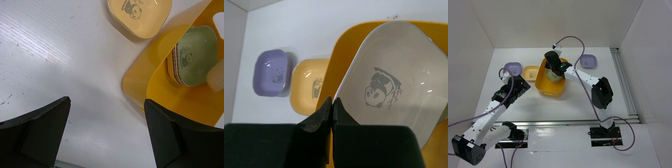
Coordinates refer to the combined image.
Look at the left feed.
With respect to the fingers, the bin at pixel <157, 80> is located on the right.
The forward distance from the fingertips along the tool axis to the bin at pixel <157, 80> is 16.0 centimeters.
